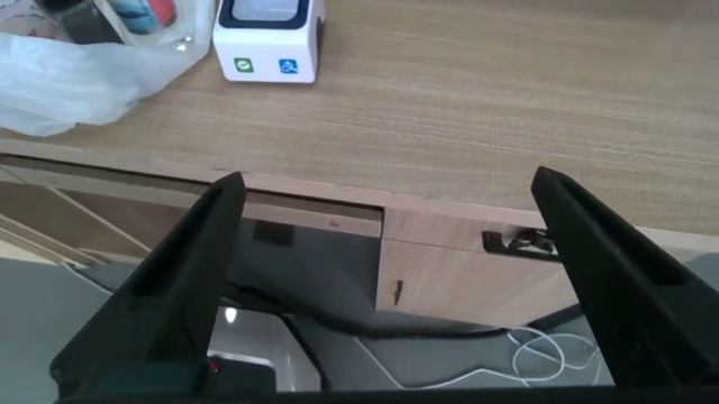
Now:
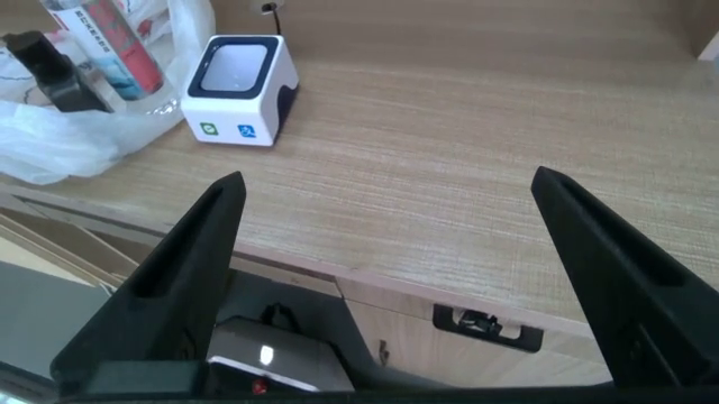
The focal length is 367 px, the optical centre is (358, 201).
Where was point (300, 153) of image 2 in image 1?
[345, 89]
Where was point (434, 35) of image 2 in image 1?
out of view
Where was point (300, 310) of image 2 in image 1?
[293, 268]
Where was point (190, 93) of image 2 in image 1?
[222, 24]
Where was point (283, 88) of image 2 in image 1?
[318, 20]
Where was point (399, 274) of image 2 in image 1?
[473, 200]
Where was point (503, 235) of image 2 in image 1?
[560, 158]
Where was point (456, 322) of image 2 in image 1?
[506, 245]
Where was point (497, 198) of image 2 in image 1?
[548, 124]
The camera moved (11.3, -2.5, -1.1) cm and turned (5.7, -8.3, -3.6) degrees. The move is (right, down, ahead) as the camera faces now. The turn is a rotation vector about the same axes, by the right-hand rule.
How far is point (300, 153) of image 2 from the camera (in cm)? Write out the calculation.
Match in image 1: (345, 89)
Lens distortion: small
Corrected for the turn = (345, 89) rotated by (-5.7, 8.3, 3.6) degrees = (404, 128)
Shift in x = 404 - 300 = 104 px
Pixels from centre = 404 - 358 = 46 px
Depth = (focal length · move right - pixels from centre · move ahead) / shift = (367 · 11.3 - 46 · (-1.1)) / 104 = (4147.1 - (-50.6)) / 104 = 4197.7 / 104 = 40.4 cm
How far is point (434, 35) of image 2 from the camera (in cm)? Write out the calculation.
Match in image 1: out of view, so can't triangulate
Depth by eye ≈ 51.7 cm
